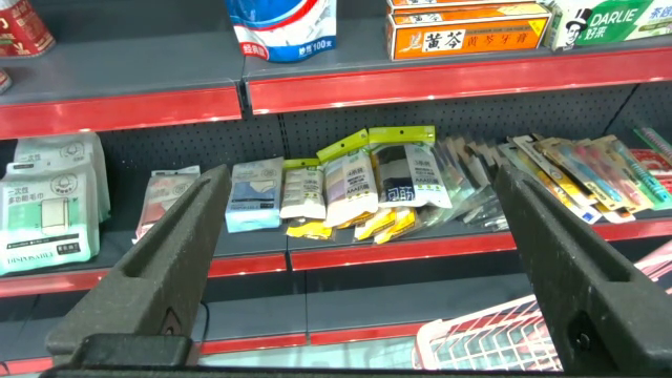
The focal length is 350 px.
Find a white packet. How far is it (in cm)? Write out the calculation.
Pixel: (49, 235)
Endpoints: (42, 161), (51, 265)
Size in pixels = √((51 − 42)² + (265 − 161)²) = 104 px
Actual size ≈ 23.3 cm
Distance = focal length × actual size / size in pixels = 350 × 23.3 / 104 = 78.4 cm
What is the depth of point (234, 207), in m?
0.745
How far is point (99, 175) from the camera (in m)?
0.791
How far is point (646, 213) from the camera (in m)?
0.783
